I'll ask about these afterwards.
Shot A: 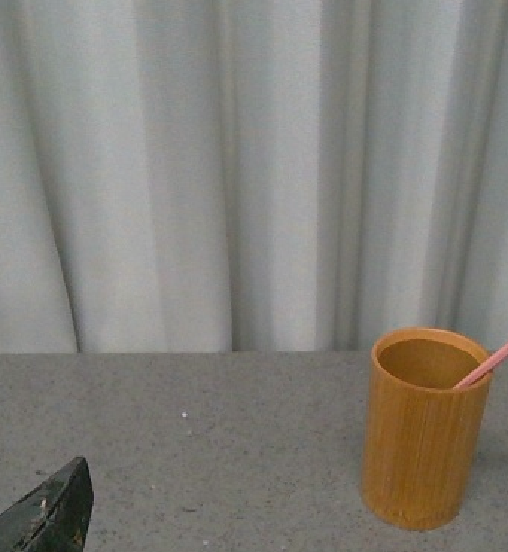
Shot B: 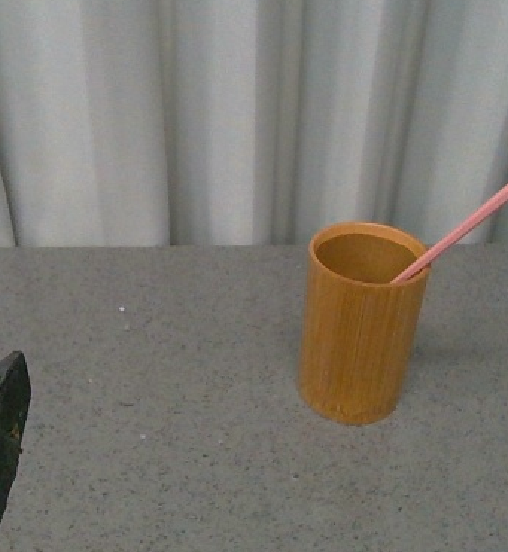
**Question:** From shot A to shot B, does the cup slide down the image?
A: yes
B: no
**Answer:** B

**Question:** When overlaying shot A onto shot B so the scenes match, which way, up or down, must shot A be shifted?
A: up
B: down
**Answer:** A

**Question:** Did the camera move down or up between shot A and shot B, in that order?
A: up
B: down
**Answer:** B

